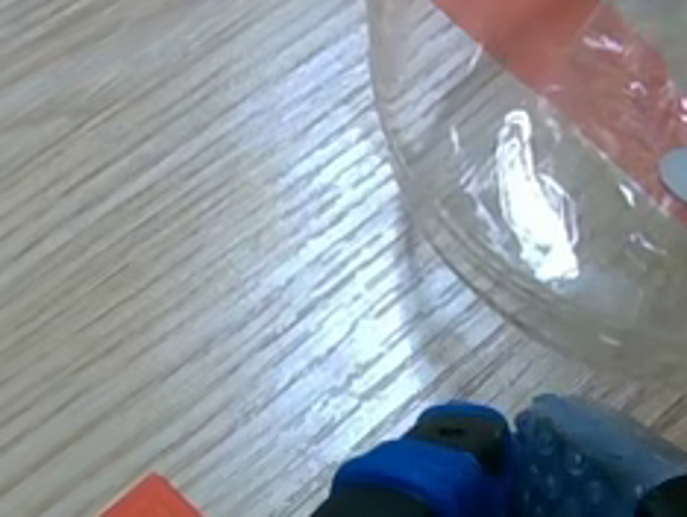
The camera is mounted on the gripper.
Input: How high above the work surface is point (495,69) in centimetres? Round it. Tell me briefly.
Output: Point (495,69) is 0 cm above the work surface.
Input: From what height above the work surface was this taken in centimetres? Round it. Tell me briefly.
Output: The camera is 14 cm above the work surface.
